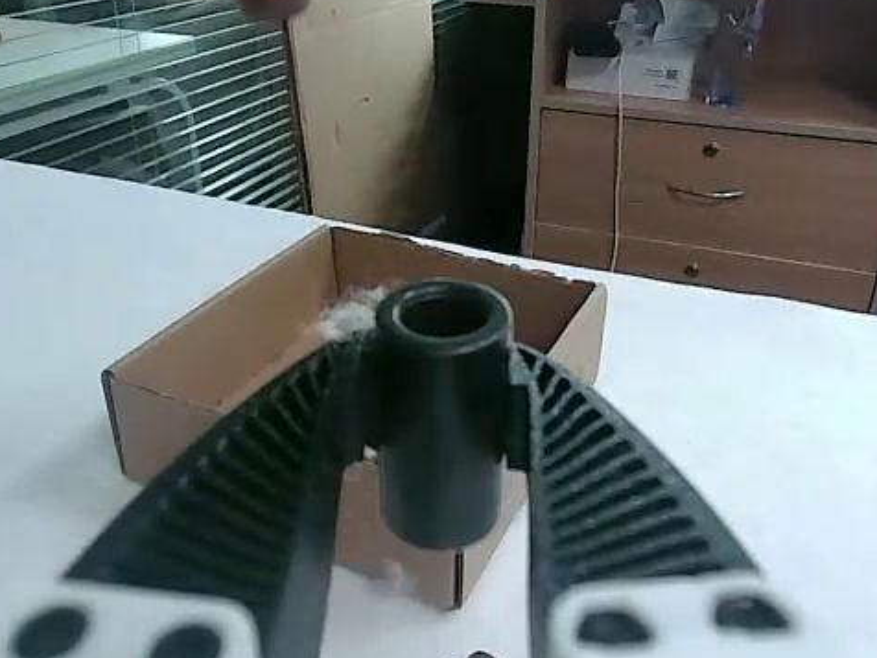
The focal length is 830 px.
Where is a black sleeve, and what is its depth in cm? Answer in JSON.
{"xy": [446, 432], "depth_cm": 12.6}
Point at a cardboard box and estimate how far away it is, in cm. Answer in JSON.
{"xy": [214, 369], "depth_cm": 36.0}
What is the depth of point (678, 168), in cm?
165.5
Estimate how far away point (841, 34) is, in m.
1.72
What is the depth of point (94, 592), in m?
0.08
